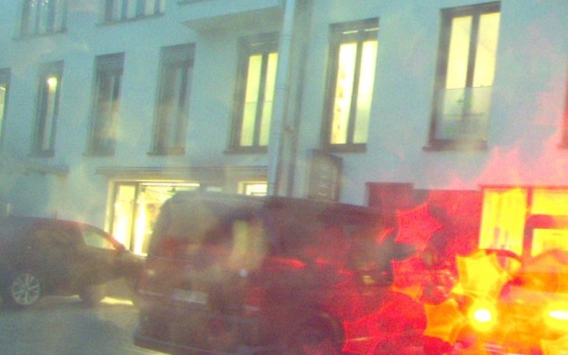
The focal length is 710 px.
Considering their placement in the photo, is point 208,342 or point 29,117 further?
point 29,117

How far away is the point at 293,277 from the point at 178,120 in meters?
10.8

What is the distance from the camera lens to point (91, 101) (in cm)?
1956

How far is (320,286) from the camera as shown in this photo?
24.3 ft

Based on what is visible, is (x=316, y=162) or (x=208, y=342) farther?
(x=316, y=162)

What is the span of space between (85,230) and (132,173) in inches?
83.8

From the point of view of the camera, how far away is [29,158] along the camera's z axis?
21.0 meters

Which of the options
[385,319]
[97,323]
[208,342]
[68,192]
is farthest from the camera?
[68,192]

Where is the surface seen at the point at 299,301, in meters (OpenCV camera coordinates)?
(0.15, 1.19, 7.13)

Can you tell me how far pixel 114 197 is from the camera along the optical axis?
18536 mm

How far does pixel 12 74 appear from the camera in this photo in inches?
870

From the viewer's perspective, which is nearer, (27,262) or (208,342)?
(208,342)

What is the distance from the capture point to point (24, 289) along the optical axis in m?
12.6

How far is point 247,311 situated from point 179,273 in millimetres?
914

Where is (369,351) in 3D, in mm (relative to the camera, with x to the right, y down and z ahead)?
(1006, 1993, 8345)

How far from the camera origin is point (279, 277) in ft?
22.8

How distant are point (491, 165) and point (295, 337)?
602 centimetres

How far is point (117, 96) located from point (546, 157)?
11.7 metres

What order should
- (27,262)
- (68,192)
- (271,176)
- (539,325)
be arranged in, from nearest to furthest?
(539,325) → (27,262) → (271,176) → (68,192)

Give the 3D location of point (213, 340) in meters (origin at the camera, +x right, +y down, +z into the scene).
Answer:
(-0.71, 1.56, 7.13)

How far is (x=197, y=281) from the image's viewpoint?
728 centimetres

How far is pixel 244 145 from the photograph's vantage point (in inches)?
619

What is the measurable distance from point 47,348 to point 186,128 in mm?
8216
